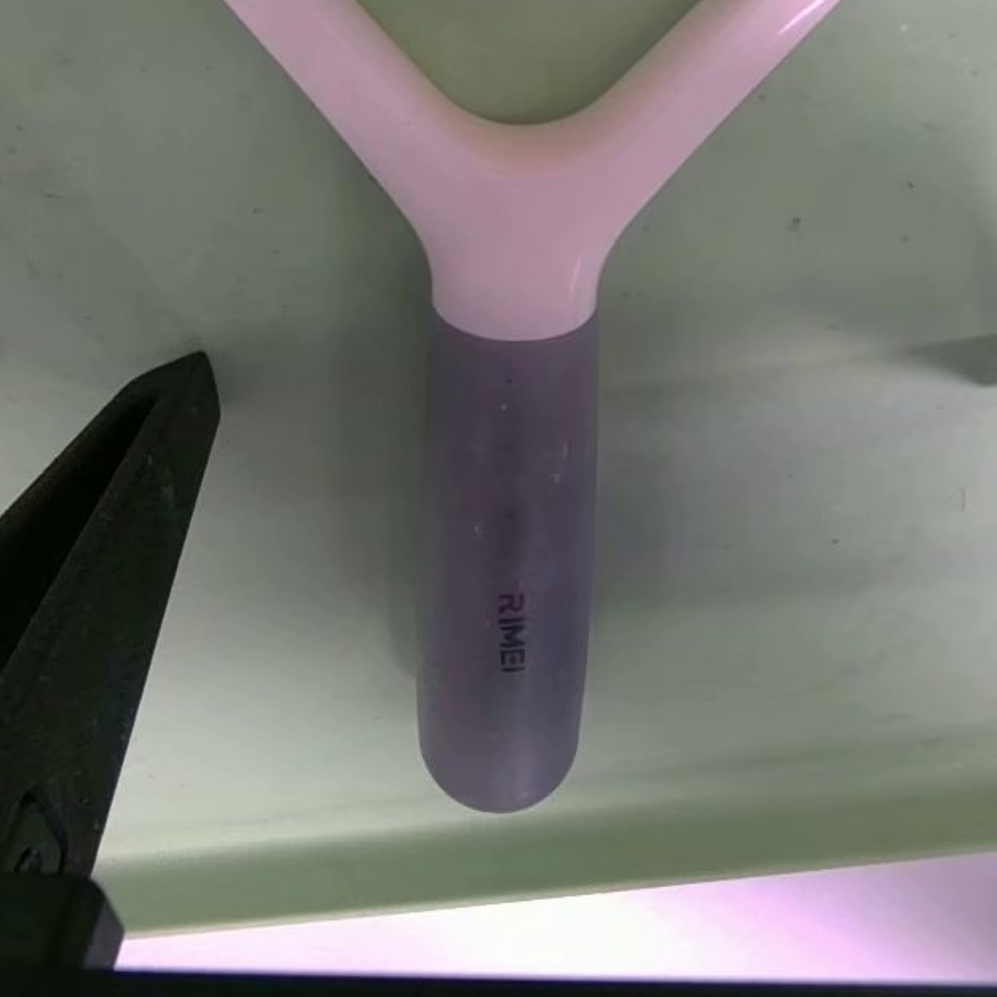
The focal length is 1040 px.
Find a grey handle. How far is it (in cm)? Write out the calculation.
Pixel: (509, 568)
Opposite edges: (424, 561), (592, 565)
Size in pixels = √((592 - 424)² + (565 - 561)²) = 168 px
Real size ≈ 2.0 cm
Depth = focal length · real size / size in pixels = 1040 · 2.0 / 168 = 12.4 cm
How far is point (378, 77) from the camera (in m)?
0.092
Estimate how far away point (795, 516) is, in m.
0.142
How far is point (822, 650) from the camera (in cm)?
16.1
